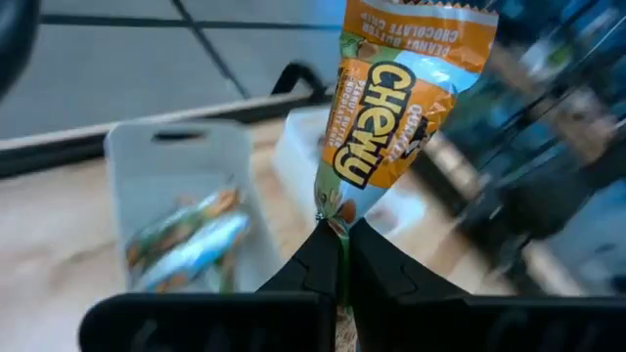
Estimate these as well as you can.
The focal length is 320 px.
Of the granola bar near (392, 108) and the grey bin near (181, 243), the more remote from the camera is the grey bin.
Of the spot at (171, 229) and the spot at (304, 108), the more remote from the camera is the spot at (304, 108).
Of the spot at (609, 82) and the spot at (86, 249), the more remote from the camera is the spot at (609, 82).
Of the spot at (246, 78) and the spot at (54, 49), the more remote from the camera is the spot at (246, 78).
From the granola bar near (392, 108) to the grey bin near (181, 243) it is 28.0 cm.
